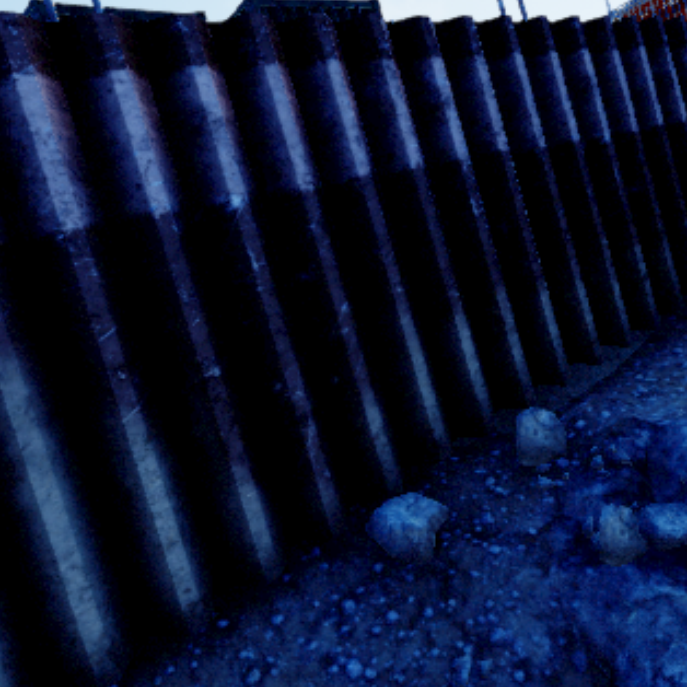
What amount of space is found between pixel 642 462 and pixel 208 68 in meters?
3.94

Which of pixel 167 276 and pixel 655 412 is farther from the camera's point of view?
pixel 655 412

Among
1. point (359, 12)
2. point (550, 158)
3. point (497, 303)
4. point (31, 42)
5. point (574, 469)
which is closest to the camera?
point (31, 42)

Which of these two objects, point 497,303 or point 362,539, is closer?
point 362,539

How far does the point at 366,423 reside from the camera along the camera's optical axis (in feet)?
16.7

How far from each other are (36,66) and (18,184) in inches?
26.8

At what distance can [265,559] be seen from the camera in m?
4.68

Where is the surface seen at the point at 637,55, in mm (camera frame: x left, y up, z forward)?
(-3210, 3157, 7002)

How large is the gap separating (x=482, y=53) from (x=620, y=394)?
3.20 m

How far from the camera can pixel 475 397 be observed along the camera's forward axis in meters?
5.58

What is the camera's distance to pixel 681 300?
277 inches

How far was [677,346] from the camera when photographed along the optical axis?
6.27 meters

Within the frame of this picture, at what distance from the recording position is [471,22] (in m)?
5.81

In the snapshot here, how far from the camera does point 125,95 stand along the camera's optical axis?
174 inches

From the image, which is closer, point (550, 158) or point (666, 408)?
point (666, 408)

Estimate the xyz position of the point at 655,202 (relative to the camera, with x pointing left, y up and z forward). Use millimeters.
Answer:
(-3328, 1510, 6923)

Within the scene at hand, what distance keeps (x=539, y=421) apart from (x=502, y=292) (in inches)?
49.7

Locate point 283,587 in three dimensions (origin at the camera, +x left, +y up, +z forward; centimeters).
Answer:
(33, -150, 463)

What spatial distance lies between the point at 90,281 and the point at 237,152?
127 centimetres

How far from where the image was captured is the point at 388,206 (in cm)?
545

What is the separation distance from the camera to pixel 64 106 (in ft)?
14.4

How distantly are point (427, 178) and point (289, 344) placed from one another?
72.5 inches

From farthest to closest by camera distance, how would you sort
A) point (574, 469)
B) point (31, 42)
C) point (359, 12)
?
point (359, 12), point (574, 469), point (31, 42)
